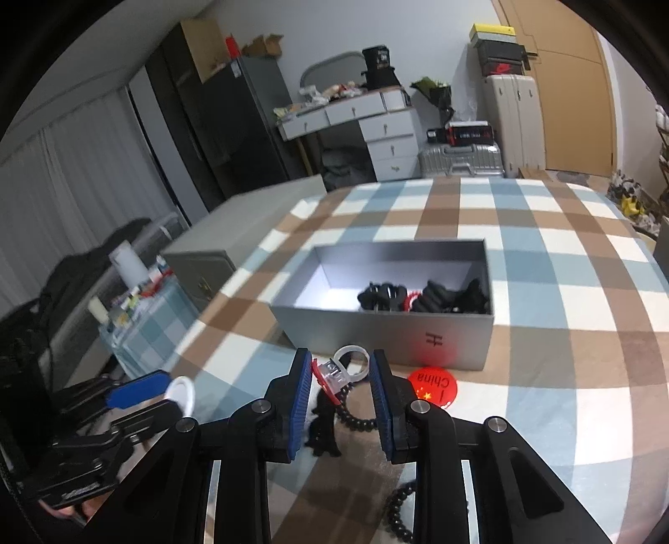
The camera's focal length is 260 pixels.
<question>the depth at the red tag at <335, 375>?
A) 604 millimeters B) 354 millimeters C) 121 millimeters D) 207 millimeters</question>
<answer>C</answer>
<question>Ranking the point at <284, 395> and the grey open box at <389, 331> by distance from the camera, which comes out farther?
A) the point at <284, 395> B) the grey open box at <389, 331></question>
<answer>B</answer>
<question>What's the distance to the point at <343, 448> from the camera position?
A) 166 millimeters B) 85 millimeters</question>
<answer>A</answer>
<question>Give an estimate of the distance between the grey open box at <389, 331> and the red tag at <335, 375>.
A) 281 millimeters B) 143 millimeters C) 73 millimeters D) 37 millimeters</question>
<answer>C</answer>
<question>how far is the point at <337, 433> from the point at <177, 337> in real life
A) 1519 millimeters B) 825 millimeters C) 448 millimeters D) 243 millimeters</question>
<answer>B</answer>
<question>Between the point at <177, 337> and the point at <431, 124>, which is nearer the lens?
A) the point at <431, 124> B) the point at <177, 337></question>
<answer>B</answer>
<question>what is distance of the point at <337, 433> to the camera
A) 177 millimeters B) 298 millimeters C) 105 millimeters</question>
<answer>A</answer>
